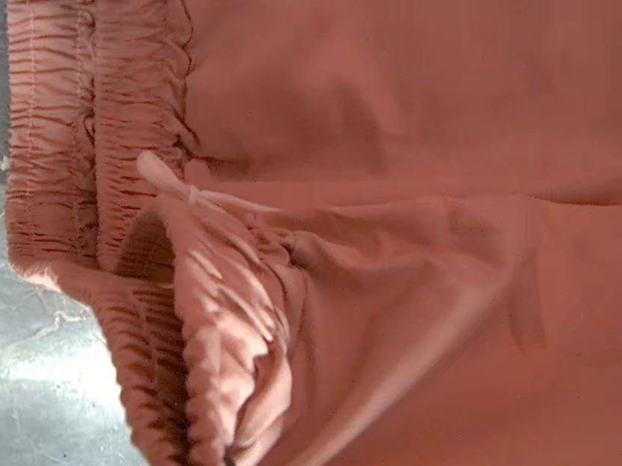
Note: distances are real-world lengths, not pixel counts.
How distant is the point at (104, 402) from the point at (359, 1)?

0.216 m

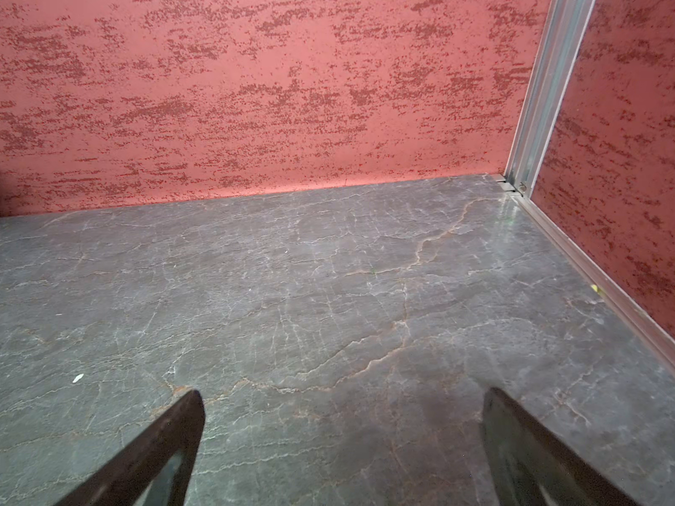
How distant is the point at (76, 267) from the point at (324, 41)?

0.407 m

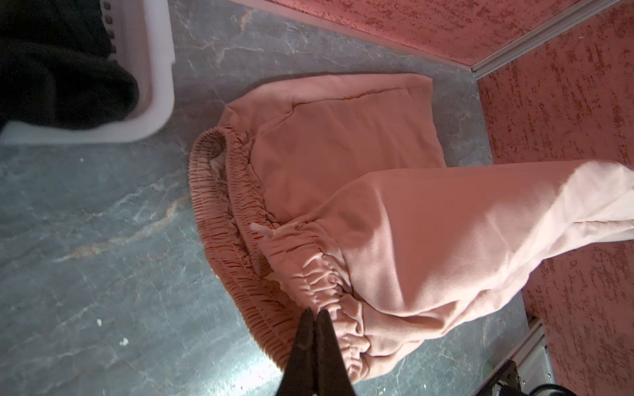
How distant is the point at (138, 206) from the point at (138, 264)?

0.057 m

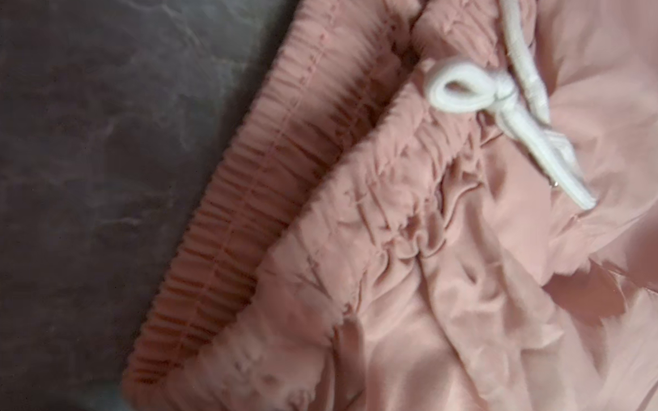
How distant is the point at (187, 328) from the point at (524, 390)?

0.113 m

